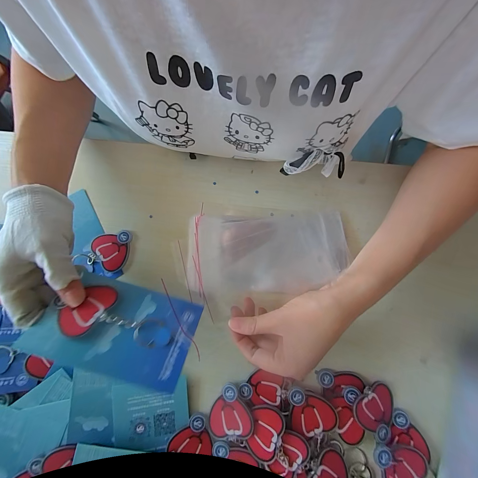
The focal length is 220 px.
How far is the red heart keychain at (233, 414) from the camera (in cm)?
24.9
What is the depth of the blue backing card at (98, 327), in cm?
20.2
